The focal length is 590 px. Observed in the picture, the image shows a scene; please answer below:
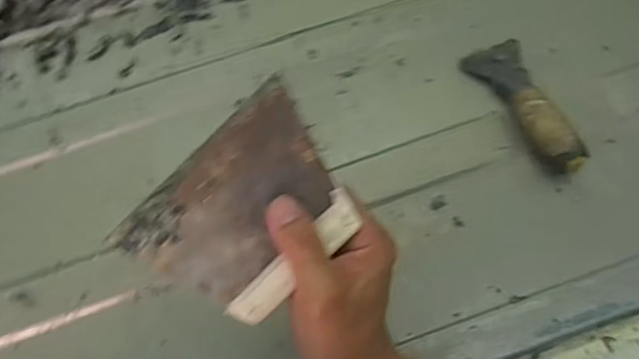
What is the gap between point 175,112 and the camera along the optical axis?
54.1 centimetres

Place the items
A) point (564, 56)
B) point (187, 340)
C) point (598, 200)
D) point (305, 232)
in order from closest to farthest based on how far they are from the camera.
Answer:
1. point (305, 232)
2. point (187, 340)
3. point (598, 200)
4. point (564, 56)

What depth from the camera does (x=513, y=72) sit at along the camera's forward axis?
53.5 cm

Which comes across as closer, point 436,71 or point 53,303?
point 53,303

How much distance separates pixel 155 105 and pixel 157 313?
19.2 centimetres

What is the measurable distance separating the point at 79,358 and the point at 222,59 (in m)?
0.295

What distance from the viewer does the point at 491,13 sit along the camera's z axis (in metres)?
0.589

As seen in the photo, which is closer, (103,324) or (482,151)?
(103,324)

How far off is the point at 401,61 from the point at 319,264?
11.22 inches

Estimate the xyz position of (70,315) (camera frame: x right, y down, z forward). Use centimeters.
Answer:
(-20.2, 11.0, 47.7)

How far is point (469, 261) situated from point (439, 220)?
0.042 m

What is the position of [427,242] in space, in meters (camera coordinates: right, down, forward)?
(0.089, 0.052, 0.489)

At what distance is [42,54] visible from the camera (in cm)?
59.7

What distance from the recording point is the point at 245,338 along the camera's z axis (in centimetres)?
46.5

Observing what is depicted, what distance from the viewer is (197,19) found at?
1.994 feet

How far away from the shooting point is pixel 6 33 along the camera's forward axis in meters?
0.608

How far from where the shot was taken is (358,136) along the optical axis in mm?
530

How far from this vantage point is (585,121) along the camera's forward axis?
53.4cm

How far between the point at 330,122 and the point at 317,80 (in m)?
0.048

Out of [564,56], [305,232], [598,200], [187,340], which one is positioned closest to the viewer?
[305,232]

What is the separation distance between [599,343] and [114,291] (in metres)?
0.392

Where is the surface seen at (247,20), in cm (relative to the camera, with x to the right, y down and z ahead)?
(-7.4, -16.3, 60.4)

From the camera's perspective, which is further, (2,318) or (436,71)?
(436,71)
